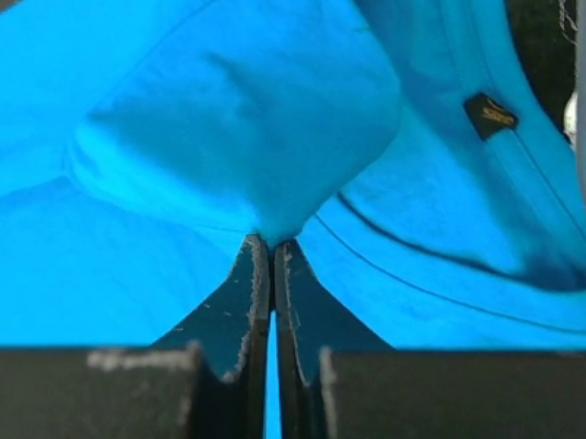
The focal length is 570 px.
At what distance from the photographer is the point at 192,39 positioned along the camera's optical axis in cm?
24.7

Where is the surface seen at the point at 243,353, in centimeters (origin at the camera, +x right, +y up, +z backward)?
(-0.7, -1.8, -7.7)

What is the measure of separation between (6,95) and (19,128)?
2.2 centimetres

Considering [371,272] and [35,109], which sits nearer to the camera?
[371,272]

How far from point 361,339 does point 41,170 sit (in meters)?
0.29

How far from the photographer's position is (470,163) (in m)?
0.22

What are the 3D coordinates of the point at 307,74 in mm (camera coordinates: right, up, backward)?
(6, 56, -218)

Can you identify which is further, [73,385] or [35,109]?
[35,109]

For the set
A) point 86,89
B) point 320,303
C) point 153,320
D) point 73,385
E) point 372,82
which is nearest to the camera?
point 73,385

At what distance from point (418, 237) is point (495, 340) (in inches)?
1.97

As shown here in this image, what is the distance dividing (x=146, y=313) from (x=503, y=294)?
7.50 inches

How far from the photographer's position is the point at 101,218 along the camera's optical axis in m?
0.32

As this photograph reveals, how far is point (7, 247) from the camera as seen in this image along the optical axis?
1.188 ft

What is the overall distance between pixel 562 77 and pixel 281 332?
6.62 inches

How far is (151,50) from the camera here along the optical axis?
0.26 metres

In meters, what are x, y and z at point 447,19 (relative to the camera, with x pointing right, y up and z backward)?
(0.058, 0.076, -0.212)

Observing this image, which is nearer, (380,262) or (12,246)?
(380,262)

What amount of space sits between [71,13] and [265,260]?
0.768 feet

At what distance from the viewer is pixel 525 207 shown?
216 millimetres

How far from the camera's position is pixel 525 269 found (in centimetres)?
21.6

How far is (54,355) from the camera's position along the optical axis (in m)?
0.04

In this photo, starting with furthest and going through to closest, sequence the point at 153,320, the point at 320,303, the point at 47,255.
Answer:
the point at 47,255 > the point at 153,320 > the point at 320,303

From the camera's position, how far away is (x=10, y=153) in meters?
0.34
